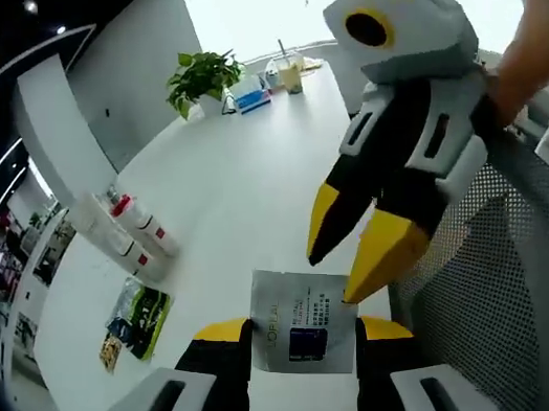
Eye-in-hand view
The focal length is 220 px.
please estimate depth for the green printed packet @ column 143, row 315
Options: 0.27 meters | 0.44 meters
0.27 meters
Estimate the true distance between the green printed packet @ column 143, row 315 and point column 305, row 316.
Options: 0.42 meters | 0.30 meters
0.30 meters
does point column 391, row 302 sit further than 0.1 meters away from the lens
Options: No | Yes
Yes
Find the depth of point column 305, row 316.
Options: 0.10 meters | 0.07 meters | 0.16 meters
0.10 meters
Camera distance of the white table @ column 226, row 205?
Options: 0.78 meters | 0.40 meters
0.40 meters
Along the viewing direction, how far away is the potted plant @ column 200, row 80?
Options: 0.44 meters | 0.86 meters | 1.69 meters
0.86 meters
Roughly how far is the potted plant @ column 200, row 80 from the white table @ column 226, row 205 in the actual scene?
Options: 1.49 meters | 2.81 meters | 0.79 meters
0.79 meters
